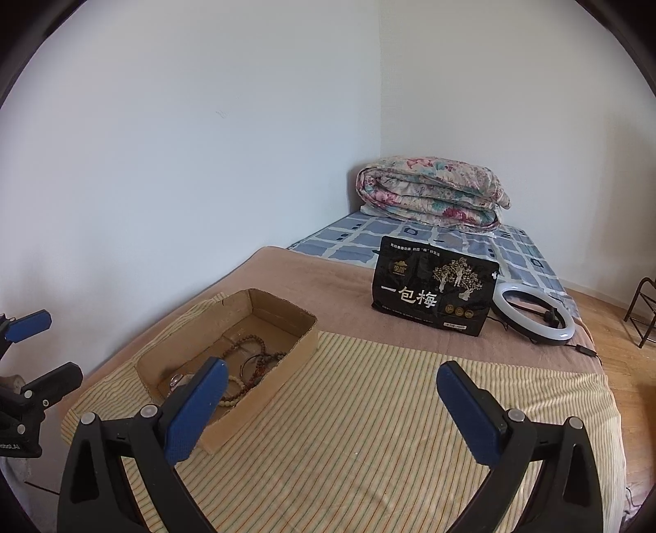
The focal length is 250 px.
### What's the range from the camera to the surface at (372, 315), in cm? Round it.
50 cm.

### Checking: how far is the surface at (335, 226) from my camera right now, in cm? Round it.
107 cm.

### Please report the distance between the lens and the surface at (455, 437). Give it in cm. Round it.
25 cm.

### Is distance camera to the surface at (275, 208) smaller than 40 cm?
No.

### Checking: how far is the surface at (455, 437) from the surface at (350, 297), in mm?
366 mm.

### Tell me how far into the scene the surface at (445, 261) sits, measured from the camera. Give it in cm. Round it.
43 cm.

